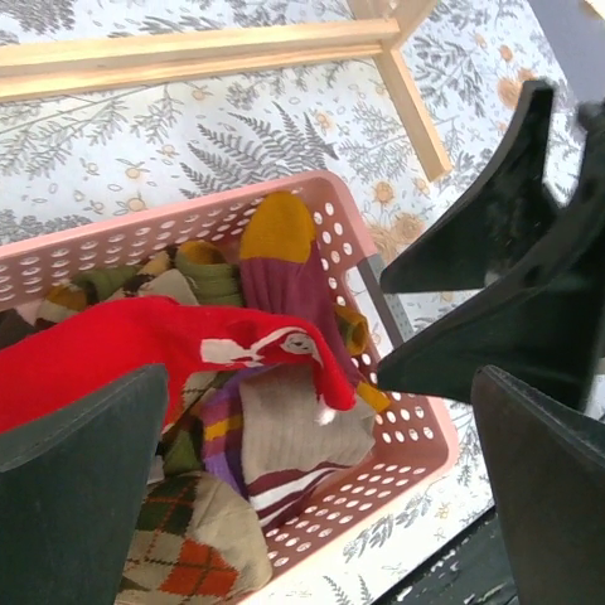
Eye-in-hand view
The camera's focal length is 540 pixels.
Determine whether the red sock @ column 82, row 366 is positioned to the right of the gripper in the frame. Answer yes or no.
No.
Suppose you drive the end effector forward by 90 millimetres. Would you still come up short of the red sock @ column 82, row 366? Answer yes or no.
No.
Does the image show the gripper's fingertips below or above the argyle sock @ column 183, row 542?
Above.
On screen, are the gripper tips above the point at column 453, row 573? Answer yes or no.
Yes.
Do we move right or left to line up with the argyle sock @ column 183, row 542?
Left.
